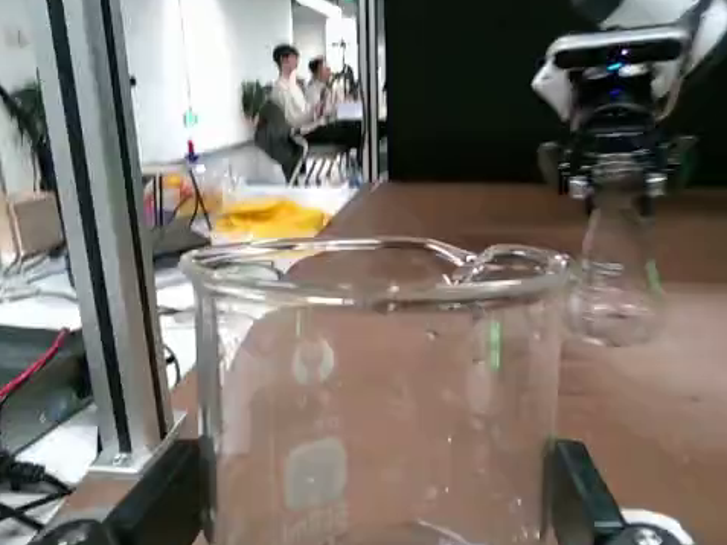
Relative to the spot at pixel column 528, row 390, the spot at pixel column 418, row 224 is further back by 99.4 cm.
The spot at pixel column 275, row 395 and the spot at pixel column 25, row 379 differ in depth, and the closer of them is the spot at pixel column 275, row 395.
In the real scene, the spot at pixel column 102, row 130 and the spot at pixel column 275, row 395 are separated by 31.7 cm, point to point.
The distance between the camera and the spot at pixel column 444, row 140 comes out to 153.2 cm.
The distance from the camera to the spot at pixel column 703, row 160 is 142.8 cm.
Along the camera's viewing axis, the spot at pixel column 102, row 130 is 38.8 cm out.
